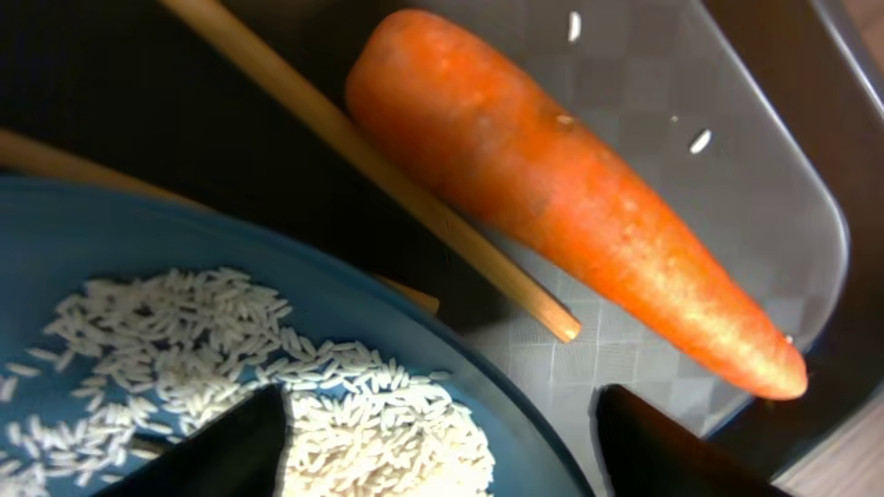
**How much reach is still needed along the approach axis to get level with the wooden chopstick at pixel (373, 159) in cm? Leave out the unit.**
2.9

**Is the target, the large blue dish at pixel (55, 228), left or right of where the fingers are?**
left

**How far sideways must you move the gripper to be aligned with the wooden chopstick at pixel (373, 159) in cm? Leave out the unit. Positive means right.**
-1.5

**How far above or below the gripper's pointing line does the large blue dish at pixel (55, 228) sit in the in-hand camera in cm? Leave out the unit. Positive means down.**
-3.4

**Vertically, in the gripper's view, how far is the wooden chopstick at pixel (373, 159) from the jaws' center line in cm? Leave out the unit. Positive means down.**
-4.6

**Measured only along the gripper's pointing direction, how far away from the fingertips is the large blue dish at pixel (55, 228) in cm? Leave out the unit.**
1.6

